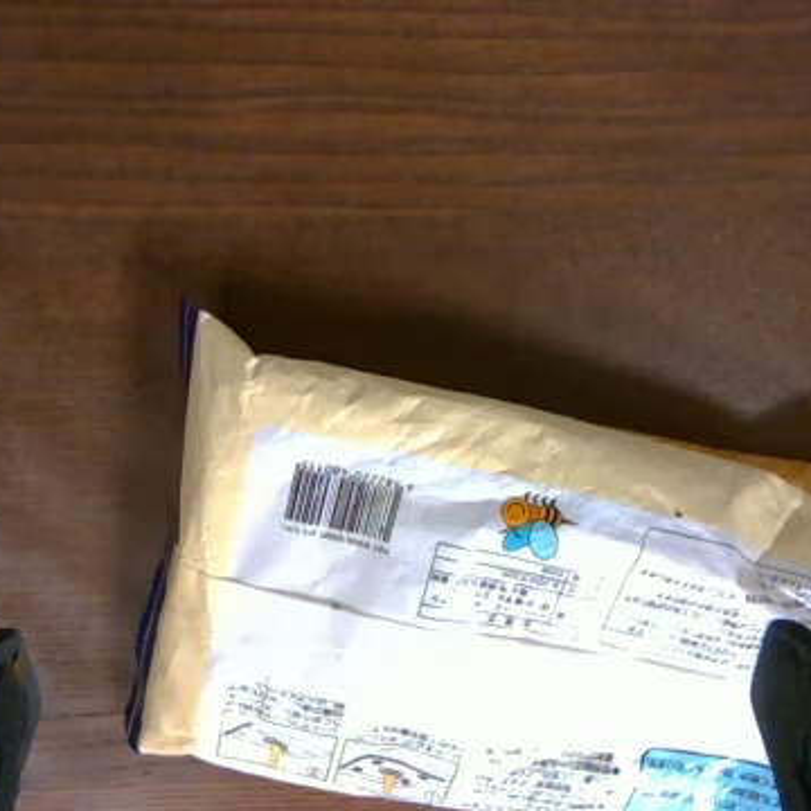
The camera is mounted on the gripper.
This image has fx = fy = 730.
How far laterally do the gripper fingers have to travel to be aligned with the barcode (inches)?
left 0.5 in
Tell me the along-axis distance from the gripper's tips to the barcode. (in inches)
2.7 in
